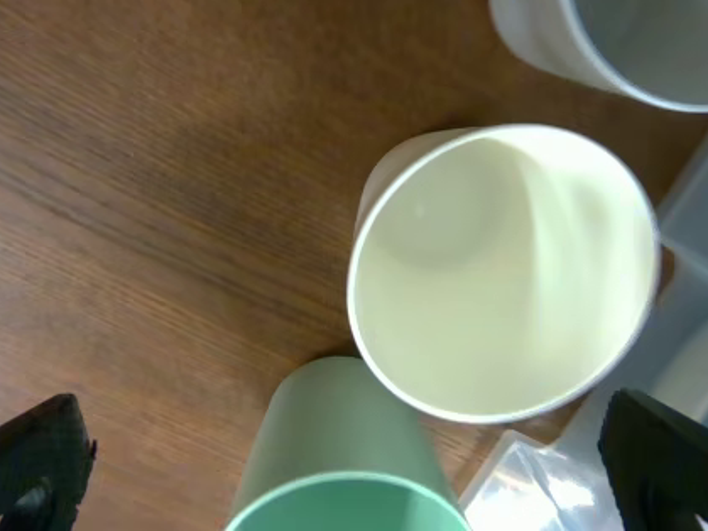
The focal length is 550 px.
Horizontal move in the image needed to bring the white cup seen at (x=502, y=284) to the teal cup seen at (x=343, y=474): left.
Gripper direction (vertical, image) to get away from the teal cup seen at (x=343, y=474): up.
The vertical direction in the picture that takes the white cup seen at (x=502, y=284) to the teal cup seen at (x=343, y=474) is down.
